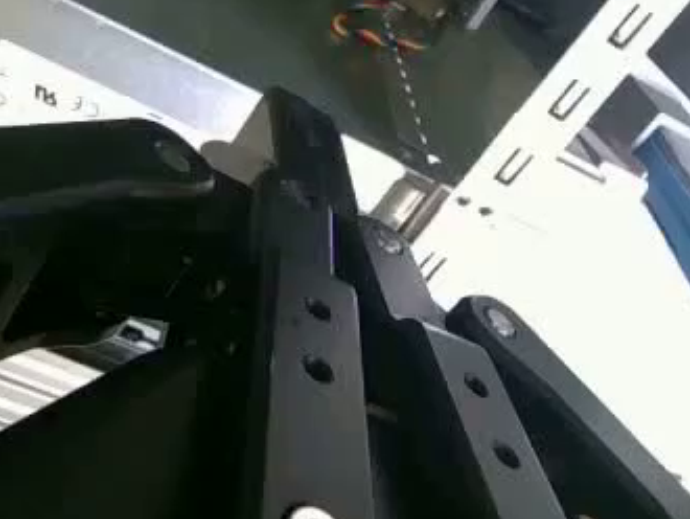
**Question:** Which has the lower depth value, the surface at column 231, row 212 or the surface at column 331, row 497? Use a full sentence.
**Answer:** Measured from the camera, the closer of the surface at column 231, row 212 and the surface at column 331, row 497 is the surface at column 331, row 497.

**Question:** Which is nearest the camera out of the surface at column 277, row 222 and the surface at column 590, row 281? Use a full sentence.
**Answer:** Looking at the surface at column 277, row 222 and the surface at column 590, row 281, the camera sits closer to the surface at column 277, row 222.

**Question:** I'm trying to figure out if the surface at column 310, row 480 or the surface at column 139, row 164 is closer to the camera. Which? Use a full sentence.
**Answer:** Between the surface at column 310, row 480 and the surface at column 139, row 164, the one that comes first in depth is the surface at column 310, row 480.

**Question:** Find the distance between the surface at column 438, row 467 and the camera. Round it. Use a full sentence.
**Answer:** Relative to the camera, the surface at column 438, row 467 sits at a depth of 0.09 m.

